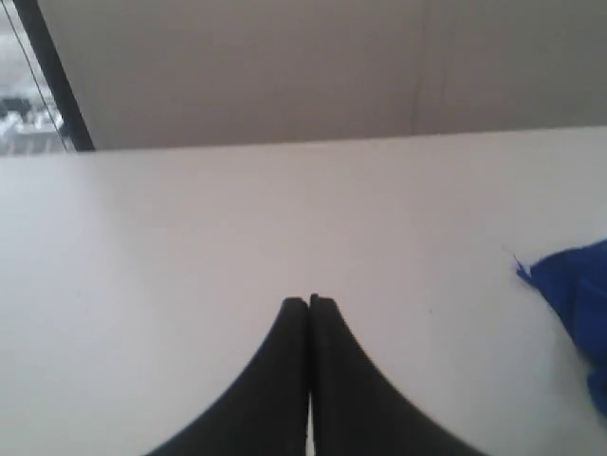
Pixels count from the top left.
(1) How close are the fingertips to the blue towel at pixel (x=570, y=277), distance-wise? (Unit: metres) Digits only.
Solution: 0.44
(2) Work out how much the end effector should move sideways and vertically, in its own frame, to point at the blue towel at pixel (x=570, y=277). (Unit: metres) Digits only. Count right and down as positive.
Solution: [0.26, 0.16]
